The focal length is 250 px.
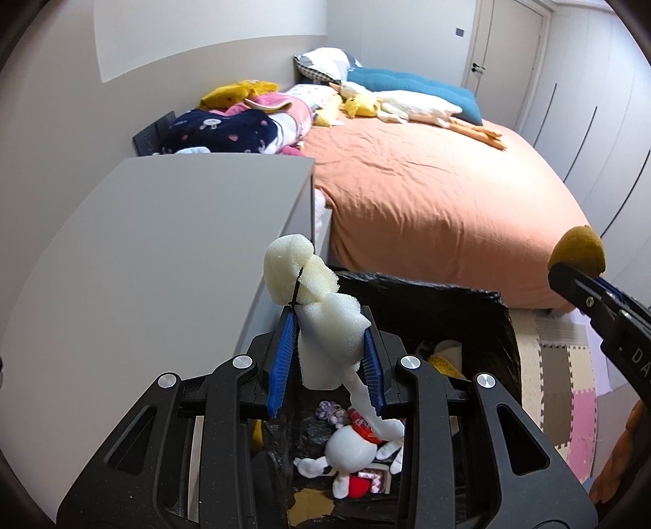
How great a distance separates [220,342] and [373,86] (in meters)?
1.803

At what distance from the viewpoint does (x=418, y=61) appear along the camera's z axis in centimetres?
193.8

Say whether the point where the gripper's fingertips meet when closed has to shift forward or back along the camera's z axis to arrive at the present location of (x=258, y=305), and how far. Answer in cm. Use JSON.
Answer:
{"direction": "forward", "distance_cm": 11.4}

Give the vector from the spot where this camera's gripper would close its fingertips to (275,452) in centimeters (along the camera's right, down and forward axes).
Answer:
(-5.4, 16.6, 6.9)

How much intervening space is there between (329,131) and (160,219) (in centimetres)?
100.6

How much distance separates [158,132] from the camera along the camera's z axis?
51.6 centimetres

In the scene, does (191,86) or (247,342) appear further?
(191,86)

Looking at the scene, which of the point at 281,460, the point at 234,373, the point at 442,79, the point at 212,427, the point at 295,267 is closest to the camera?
the point at 212,427

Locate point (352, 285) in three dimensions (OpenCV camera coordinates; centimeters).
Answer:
(3.3, 3.5, 32.5)

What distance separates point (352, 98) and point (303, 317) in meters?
1.501

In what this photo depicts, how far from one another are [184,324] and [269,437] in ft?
0.478

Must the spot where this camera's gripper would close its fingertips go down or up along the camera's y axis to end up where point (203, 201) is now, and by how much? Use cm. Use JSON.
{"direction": "up", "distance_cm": 11.7}

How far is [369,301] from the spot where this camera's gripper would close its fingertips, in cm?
21.9

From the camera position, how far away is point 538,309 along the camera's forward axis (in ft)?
3.119

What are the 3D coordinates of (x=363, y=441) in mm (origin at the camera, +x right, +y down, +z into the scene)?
(58, 289, 319)

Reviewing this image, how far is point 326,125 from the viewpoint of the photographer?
114.5cm

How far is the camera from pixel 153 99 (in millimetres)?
451

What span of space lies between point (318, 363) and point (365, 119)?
4.614ft

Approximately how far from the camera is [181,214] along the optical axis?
30.2 centimetres

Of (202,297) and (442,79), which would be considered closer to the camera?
(202,297)

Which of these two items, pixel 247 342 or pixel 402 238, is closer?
pixel 247 342

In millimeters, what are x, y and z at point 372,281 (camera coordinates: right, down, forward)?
(59, 29, 322)

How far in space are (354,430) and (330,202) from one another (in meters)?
0.651

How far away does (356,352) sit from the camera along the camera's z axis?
0.328 feet

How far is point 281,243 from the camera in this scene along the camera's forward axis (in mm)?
113

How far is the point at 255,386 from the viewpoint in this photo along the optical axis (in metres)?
0.069

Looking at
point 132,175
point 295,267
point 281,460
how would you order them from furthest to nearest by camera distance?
point 132,175 → point 281,460 → point 295,267
